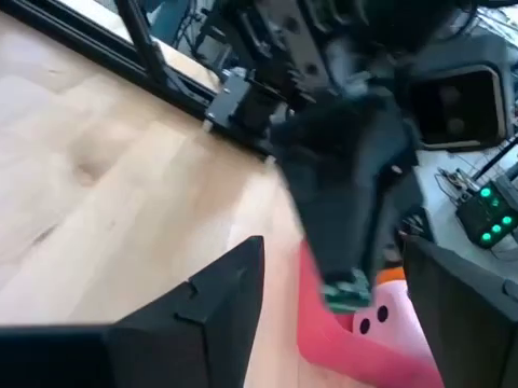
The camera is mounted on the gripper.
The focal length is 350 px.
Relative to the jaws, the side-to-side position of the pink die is 3 inches to the right.
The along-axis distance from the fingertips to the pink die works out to 7 inches.
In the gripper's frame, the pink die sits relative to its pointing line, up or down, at 7 inches down.
